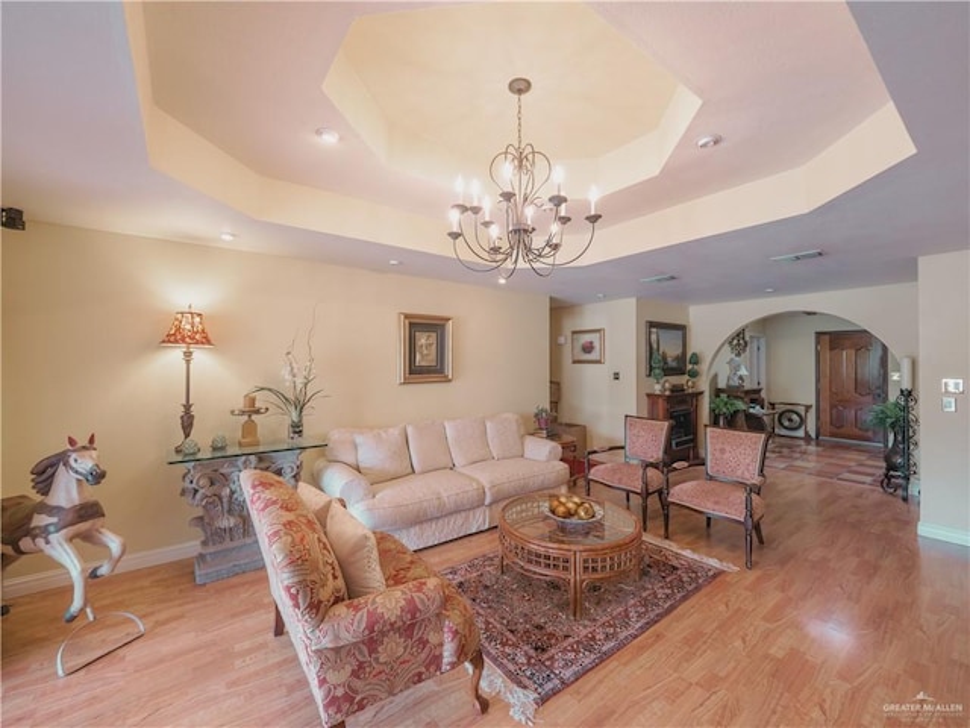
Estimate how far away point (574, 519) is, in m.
2.592
